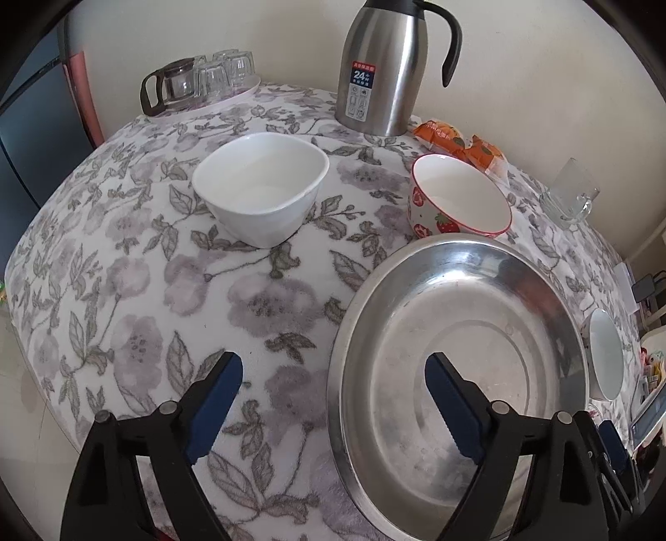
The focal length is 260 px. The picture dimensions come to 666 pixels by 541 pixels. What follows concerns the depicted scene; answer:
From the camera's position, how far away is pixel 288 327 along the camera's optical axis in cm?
19.7

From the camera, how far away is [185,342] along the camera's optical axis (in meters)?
0.180

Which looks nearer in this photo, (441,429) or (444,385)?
(444,385)

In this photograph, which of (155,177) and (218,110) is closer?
(155,177)

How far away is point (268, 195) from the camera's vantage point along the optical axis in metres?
0.253

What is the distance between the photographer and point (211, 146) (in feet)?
0.995

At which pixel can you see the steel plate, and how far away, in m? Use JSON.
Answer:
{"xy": [458, 333], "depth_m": 0.176}

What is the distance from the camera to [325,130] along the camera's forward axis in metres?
0.339

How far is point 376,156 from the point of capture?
30.5 centimetres

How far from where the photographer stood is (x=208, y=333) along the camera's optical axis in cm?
18.6

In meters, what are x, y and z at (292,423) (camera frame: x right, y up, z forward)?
(-0.028, -0.098, 0.163)

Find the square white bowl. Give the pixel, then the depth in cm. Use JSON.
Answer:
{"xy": [262, 187], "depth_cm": 25.8}

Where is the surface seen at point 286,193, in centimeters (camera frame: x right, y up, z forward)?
(-4.8, 9.8, 25.5)

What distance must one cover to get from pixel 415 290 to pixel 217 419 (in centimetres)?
15.6

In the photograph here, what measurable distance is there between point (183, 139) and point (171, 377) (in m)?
0.366

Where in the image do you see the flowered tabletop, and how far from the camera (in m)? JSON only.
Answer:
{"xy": [166, 291], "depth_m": 0.198}

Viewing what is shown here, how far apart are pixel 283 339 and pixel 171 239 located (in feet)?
0.526

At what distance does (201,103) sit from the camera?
14.20 inches

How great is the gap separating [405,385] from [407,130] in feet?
1.332

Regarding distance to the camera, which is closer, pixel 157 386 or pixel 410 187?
pixel 157 386

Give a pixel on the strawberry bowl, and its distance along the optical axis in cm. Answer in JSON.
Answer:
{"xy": [458, 195], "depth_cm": 26.5}
